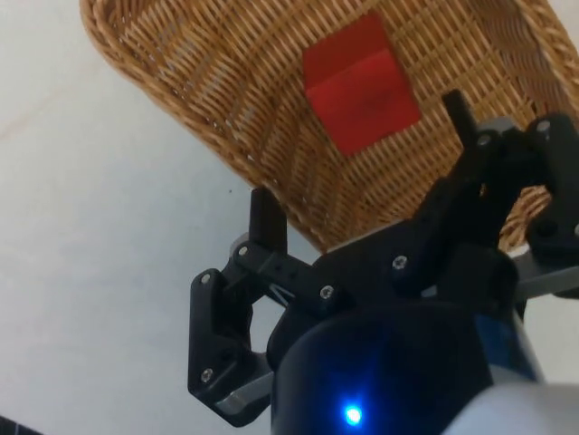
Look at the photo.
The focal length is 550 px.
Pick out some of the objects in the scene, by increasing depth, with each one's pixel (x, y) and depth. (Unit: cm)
- red cube: [355, 84]; 28.9 cm
- brown wicker basket: [229, 71]; 33.2 cm

